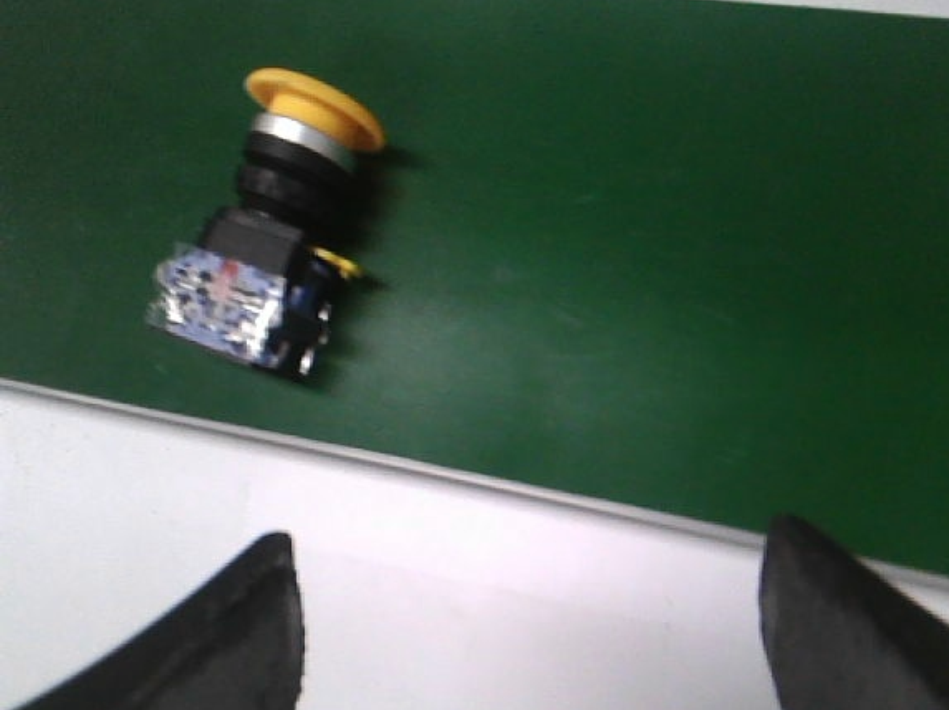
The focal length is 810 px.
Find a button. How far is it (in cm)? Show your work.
Position in the image: (265, 268)
Opposite edges: (222, 352), (342, 93)
Size in the image = √((342 - 222)² + (352 - 93)²) = 285 px
Physical size ≈ 7.6 cm
Depth = focal length × physical size / size in the image = 810 × 7.6 / 285 = 21.6 cm
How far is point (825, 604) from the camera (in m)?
0.094
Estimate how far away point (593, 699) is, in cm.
27.2
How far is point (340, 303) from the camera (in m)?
0.240
